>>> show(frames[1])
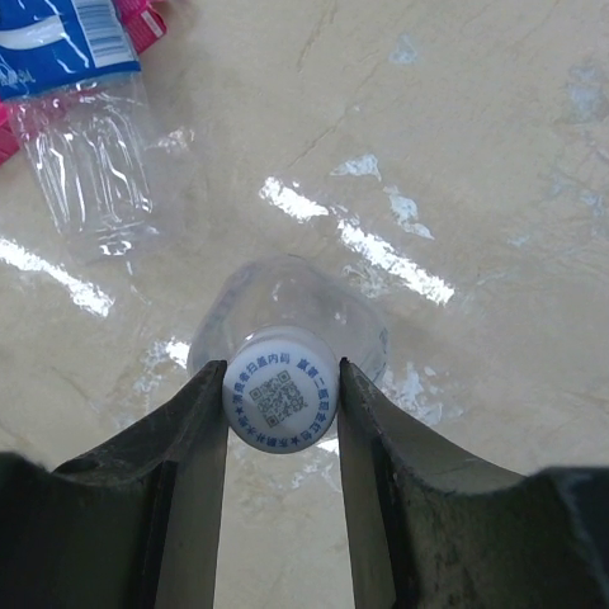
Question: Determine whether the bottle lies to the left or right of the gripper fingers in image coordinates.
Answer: left

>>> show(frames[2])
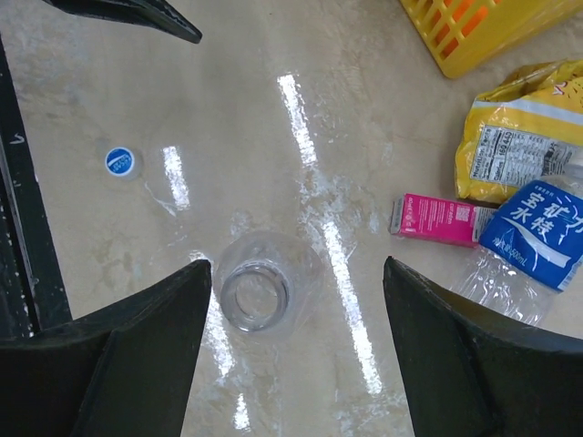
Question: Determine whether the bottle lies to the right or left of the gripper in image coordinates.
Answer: right

